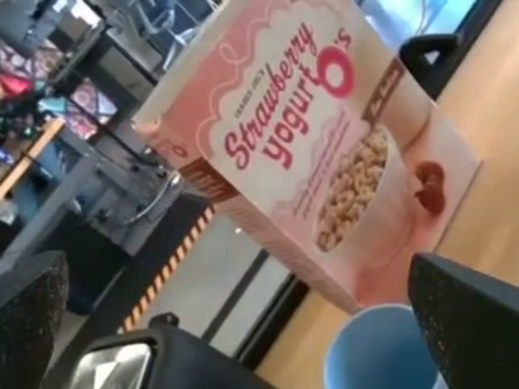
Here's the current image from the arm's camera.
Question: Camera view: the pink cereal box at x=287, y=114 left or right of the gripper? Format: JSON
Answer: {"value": "right"}

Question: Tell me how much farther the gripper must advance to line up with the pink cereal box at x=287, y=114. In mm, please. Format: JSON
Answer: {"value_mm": 265}

